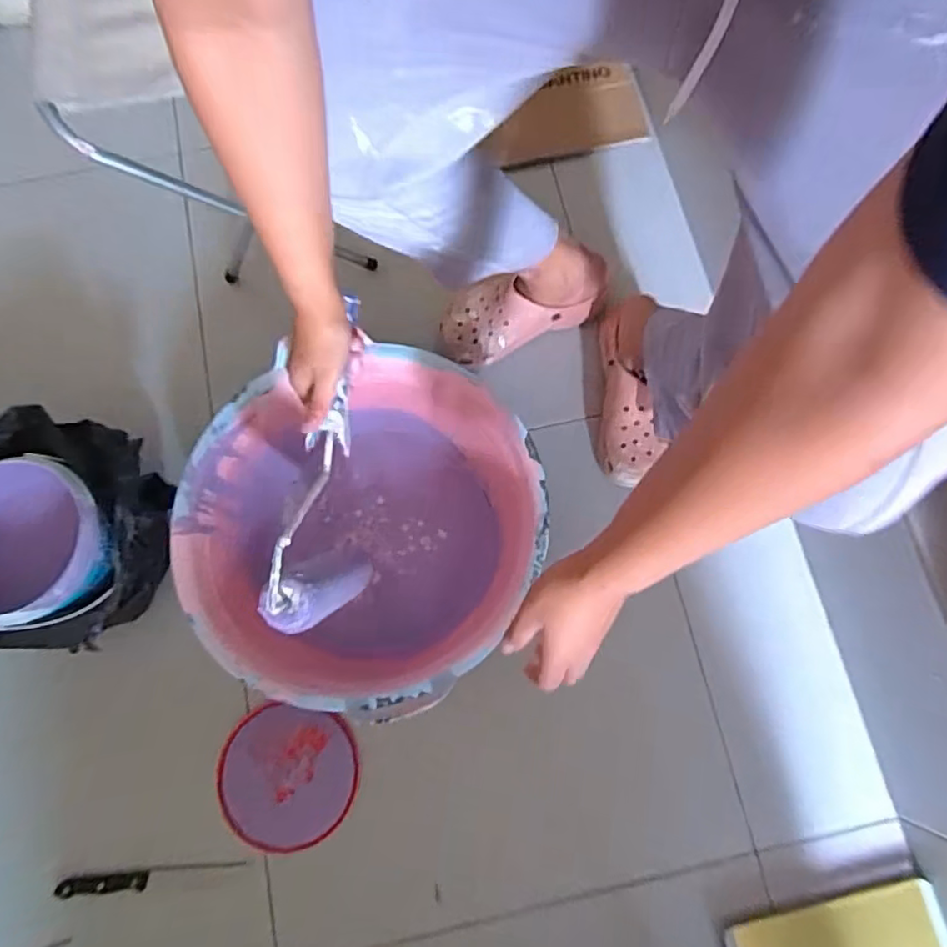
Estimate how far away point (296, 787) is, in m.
0.749
